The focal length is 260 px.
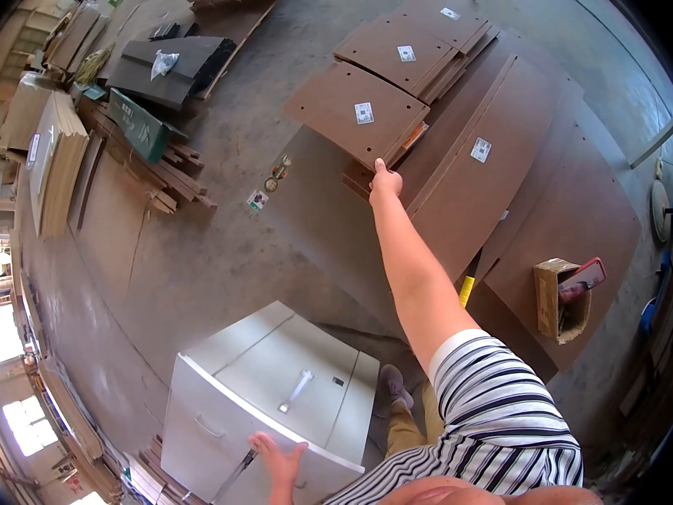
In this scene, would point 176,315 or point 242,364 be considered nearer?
point 242,364

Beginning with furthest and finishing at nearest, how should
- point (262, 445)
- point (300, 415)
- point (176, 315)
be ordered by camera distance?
point (176, 315)
point (300, 415)
point (262, 445)

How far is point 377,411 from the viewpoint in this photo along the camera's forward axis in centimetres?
112.8

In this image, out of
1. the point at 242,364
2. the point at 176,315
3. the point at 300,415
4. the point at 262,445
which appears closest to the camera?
the point at 262,445

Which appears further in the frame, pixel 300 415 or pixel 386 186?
pixel 300 415

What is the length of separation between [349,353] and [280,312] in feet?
1.111

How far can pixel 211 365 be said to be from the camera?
0.598 metres

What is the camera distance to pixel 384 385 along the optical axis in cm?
106.2

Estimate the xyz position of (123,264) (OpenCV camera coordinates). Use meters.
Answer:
(-1.661, 0.095, 1.508)

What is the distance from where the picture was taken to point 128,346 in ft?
5.077

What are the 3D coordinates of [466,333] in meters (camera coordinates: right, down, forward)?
(0.144, 0.089, 0.250)

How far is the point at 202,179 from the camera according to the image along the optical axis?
1.266 m

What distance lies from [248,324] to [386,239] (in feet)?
2.083

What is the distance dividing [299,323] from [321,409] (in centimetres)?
45.9

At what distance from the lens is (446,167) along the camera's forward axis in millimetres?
572

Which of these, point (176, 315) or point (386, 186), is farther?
point (176, 315)

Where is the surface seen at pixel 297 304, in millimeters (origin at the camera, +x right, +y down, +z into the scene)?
(-184, 249, 1213)

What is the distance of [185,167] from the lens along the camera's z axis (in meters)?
1.257

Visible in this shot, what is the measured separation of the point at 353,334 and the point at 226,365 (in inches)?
28.28

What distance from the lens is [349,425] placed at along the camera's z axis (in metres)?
0.605

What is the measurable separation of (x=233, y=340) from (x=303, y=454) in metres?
0.417

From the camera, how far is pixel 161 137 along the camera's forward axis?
111.9 centimetres

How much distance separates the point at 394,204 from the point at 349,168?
271mm
